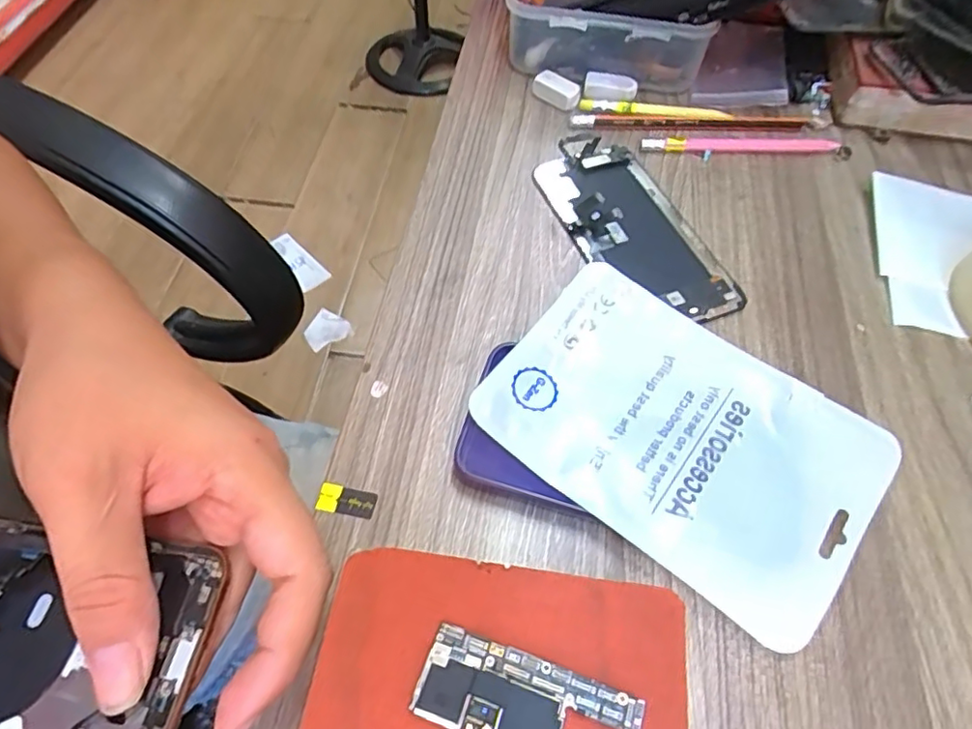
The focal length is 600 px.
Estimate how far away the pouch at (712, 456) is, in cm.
25.9
